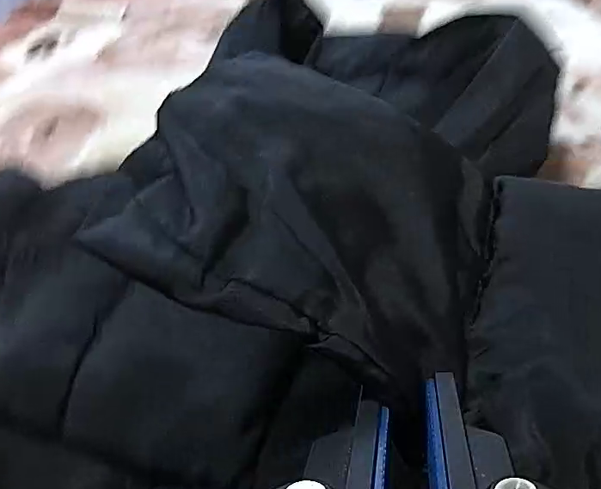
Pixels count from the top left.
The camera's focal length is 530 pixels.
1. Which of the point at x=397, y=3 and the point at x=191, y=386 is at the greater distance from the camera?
the point at x=397, y=3
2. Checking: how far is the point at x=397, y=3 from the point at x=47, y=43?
63.0 centimeters
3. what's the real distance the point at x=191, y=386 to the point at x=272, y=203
11.3 centimeters
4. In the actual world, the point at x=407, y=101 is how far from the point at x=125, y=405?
25.8 centimeters
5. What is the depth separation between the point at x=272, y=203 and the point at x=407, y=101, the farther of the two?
20.7 centimeters
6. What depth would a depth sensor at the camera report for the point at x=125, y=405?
21.8 centimeters
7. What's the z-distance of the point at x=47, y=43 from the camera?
86.0 centimeters
